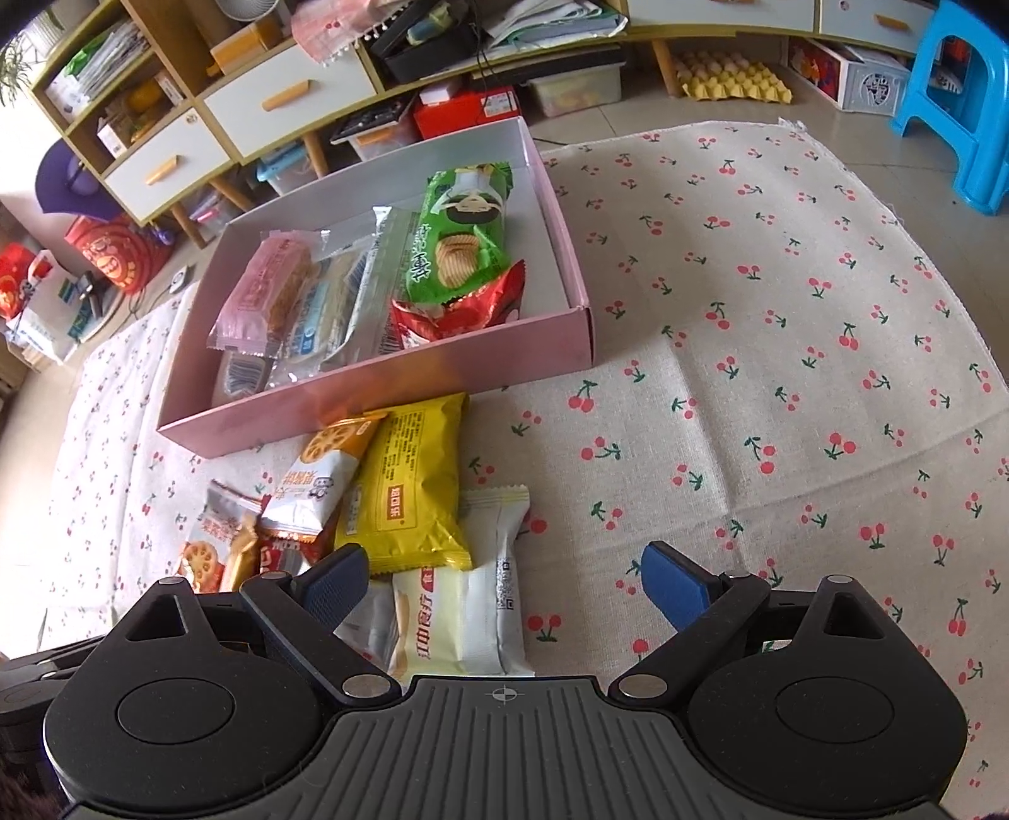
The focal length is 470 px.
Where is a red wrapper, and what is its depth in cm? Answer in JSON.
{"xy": [460, 310], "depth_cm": 21.9}
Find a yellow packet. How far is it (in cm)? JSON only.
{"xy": [415, 486], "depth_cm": 18.7}
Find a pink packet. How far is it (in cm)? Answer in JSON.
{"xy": [265, 291], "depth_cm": 25.0}
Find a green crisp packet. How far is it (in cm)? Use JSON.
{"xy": [460, 240], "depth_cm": 23.2}
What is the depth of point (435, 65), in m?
0.73
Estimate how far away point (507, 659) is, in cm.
16.5
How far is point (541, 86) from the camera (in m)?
0.82
